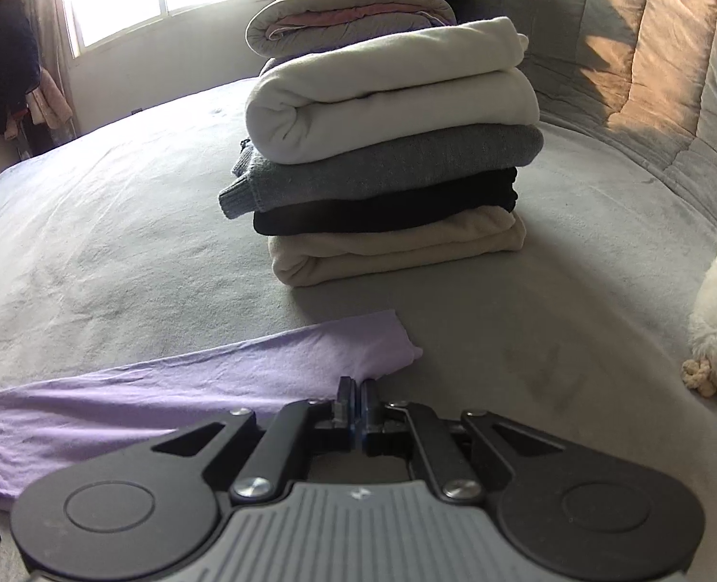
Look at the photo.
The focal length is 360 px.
Operator: Tell me the distance from the viewpoint to the point at (560, 351). [millimetres]
Robot: 197mm
Operator: Let me know the depth of the point at (211, 304). [millimetres]
Robot: 254mm
Operator: What's the distance from my viewpoint to the point at (535, 288)? [millimetres]
Robot: 238mm
Operator: Estimate how far from the lens the point at (129, 375) is. [millimetres]
Robot: 207mm
Operator: What's the distance from my viewpoint to the point at (351, 345)? [millimetres]
Robot: 216mm
Operator: Estimate the distance from the camera to the point at (436, 283). [millimetres]
Robot: 251mm
